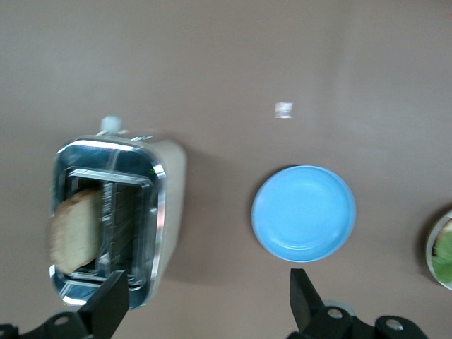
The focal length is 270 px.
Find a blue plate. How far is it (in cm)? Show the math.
Position in the image: (304, 213)
Opposite edges: (251, 213), (355, 213)
Size in pixels = 355 - 251 = 104 px
Actual size: about 20.5 cm
Distance = focal length * actual size / size in pixels = 270 * 20.5 / 104 = 53.2 cm
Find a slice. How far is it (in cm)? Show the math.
Position in the image: (74, 232)
Opposite edges: (73, 271), (76, 194)
Size in pixels = sqrt((76 - 73)^2 + (271 - 194)^2) = 77 px
Actual size: about 10.1 cm
Distance = focal length * actual size / size in pixels = 270 * 10.1 / 77 = 35.4 cm
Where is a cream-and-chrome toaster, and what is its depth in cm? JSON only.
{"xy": [137, 171], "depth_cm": 35.6}
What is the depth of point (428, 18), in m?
0.494
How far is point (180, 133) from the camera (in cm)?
52.9
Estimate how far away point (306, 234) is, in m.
0.558
